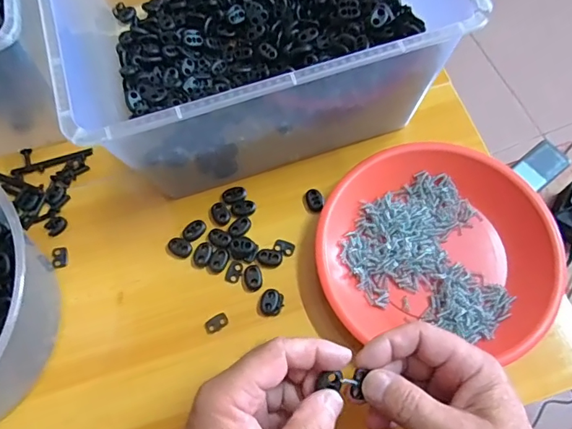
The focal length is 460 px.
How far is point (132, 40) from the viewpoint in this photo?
1.605 feet

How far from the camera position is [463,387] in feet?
0.87

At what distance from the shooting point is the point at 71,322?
0.39m

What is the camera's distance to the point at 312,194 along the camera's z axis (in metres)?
0.42

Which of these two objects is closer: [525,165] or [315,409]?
[315,409]

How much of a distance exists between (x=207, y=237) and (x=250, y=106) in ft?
0.41

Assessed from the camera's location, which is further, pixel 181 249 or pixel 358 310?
pixel 181 249

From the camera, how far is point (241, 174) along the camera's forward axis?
43.4 cm

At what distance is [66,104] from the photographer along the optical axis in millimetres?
311

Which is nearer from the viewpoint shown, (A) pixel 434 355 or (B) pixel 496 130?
(A) pixel 434 355

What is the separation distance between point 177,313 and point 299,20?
306 mm

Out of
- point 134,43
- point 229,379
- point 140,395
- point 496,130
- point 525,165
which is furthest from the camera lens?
point 496,130

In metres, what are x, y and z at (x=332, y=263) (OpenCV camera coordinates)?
(0.039, 0.041, 0.382)

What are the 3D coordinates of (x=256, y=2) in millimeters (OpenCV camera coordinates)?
(-30, -219, 490)

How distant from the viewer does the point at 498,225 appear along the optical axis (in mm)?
396

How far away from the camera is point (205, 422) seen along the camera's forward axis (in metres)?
0.24

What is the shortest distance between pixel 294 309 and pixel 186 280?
0.10 meters

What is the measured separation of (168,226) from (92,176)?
0.310 ft

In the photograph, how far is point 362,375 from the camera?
278 mm

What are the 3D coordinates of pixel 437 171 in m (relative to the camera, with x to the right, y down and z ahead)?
(0.137, -0.039, 0.415)

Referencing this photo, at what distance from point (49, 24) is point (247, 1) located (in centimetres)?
21.8

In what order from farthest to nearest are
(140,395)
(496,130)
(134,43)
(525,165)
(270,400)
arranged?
(496,130), (525,165), (134,43), (140,395), (270,400)

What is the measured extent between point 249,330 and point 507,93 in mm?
928
